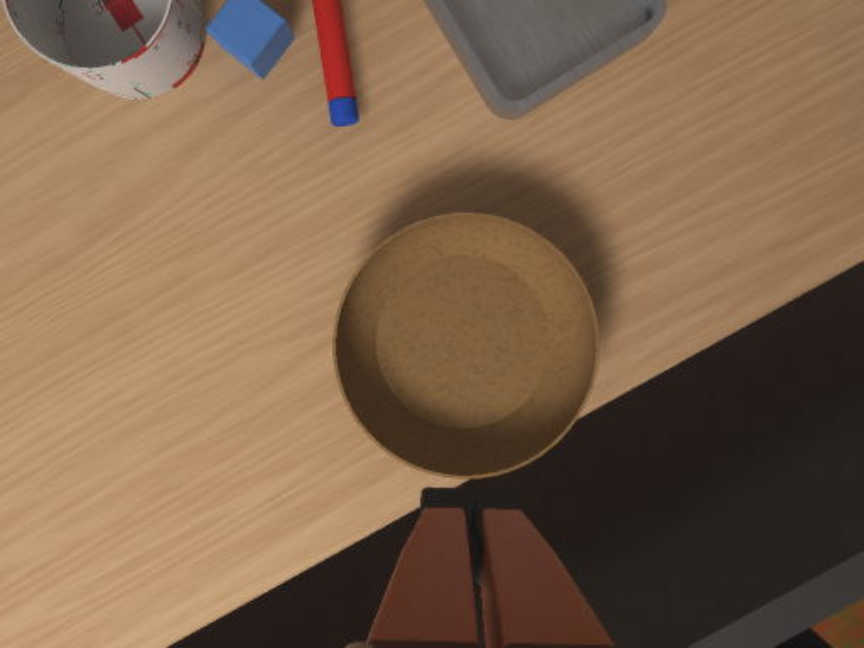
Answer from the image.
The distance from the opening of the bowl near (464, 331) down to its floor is 4 centimetres.
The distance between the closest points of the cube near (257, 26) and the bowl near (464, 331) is 13 centimetres.
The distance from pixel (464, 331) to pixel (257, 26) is 23 centimetres.
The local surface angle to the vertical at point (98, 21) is 90 degrees.
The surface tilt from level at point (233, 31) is 0 degrees.
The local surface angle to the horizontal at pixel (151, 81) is 88 degrees.
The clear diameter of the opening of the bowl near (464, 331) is 16 centimetres.
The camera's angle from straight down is 3 degrees.
